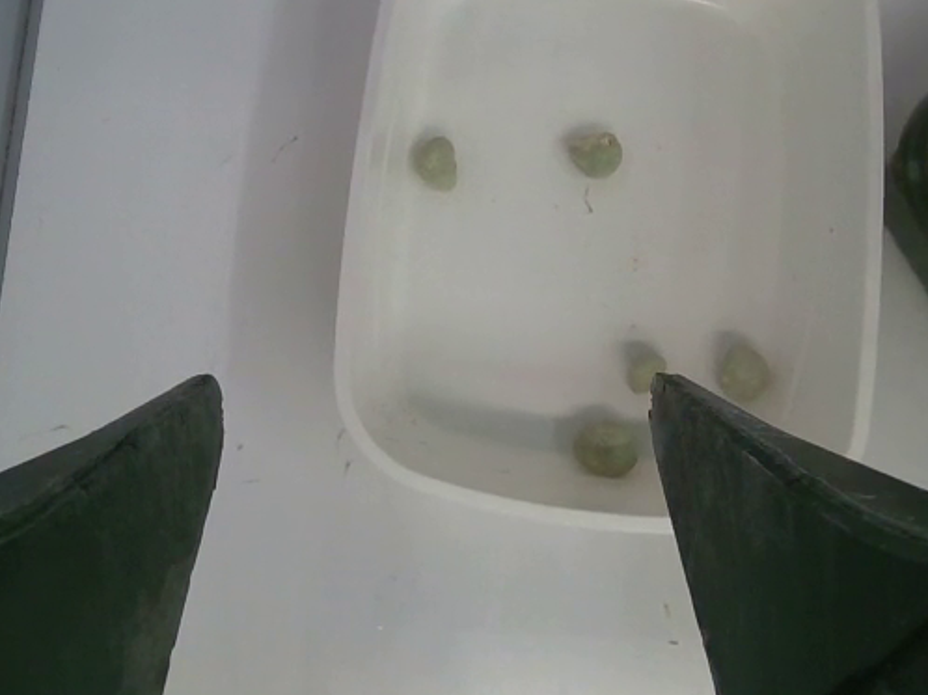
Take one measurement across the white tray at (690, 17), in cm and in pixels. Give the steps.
Real span: about 27.9 cm
Opposite edges: (354, 176), (880, 223)
Span in pixels = sqrt((880 - 354)^2 + (223 - 176)^2) = 528 px
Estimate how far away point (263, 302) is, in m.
0.453
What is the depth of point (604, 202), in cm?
46.1
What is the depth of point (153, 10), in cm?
48.7
